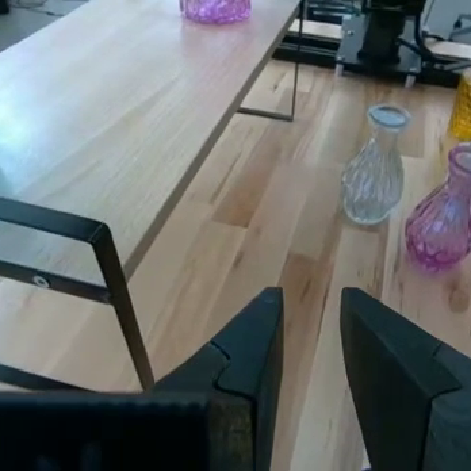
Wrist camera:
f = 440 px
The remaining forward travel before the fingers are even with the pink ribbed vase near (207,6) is 351mm.
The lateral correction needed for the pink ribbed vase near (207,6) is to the left.
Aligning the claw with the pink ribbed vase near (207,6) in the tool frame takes 76mm left and 113mm up.
